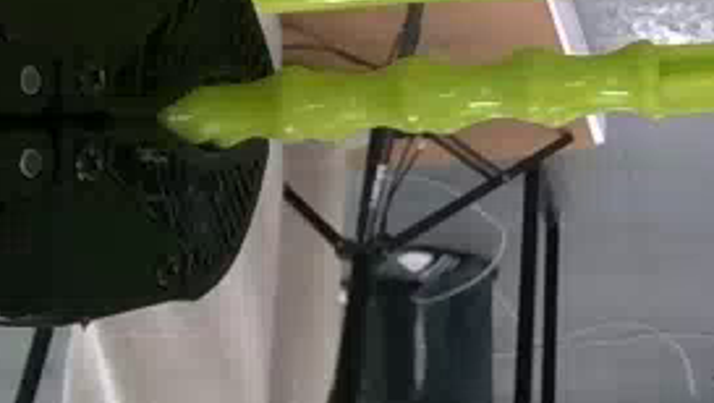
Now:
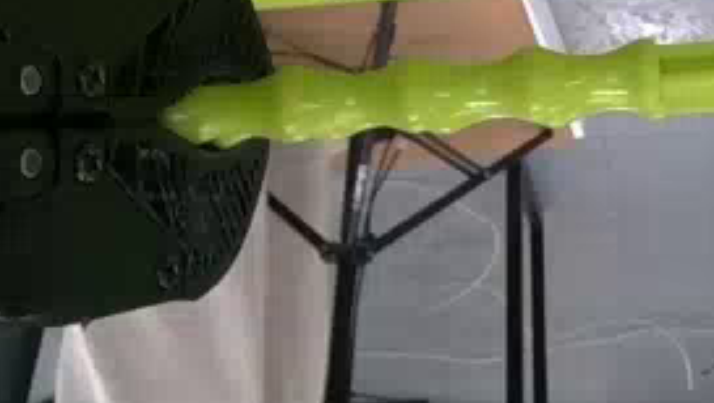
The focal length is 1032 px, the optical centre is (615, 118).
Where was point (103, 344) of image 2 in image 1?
[113, 333]
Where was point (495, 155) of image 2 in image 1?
[514, 157]
